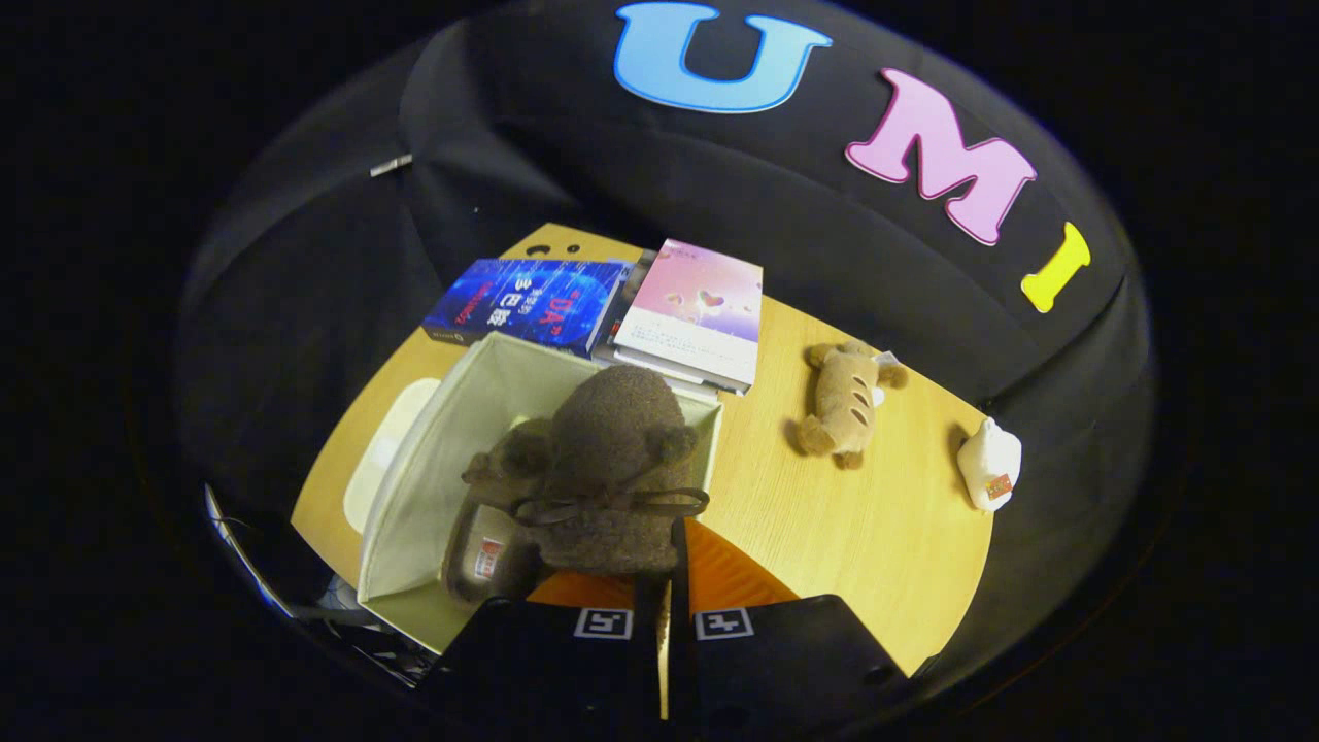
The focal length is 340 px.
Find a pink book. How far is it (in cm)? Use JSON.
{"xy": [696, 308], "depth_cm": 39.6}
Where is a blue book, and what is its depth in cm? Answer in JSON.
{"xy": [526, 303], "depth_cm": 41.7}
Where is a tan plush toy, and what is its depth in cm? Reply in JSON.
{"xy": [844, 402], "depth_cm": 40.4}
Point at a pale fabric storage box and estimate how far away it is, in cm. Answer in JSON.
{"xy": [412, 483], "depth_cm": 18.8}
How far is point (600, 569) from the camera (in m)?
0.093
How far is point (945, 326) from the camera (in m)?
0.545
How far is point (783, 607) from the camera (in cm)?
6.2
